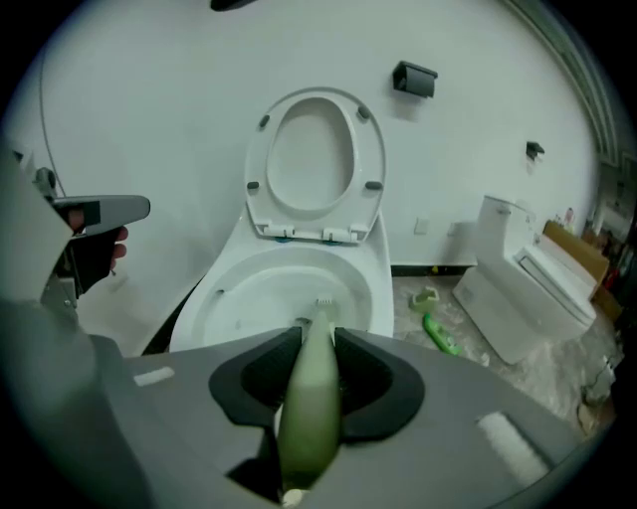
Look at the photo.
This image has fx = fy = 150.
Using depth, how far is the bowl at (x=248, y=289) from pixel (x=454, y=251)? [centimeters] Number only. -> 115.0
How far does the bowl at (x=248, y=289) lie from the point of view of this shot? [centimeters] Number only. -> 36.4
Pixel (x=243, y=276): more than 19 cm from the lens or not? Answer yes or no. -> Yes.
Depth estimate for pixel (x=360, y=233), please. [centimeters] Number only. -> 35.6
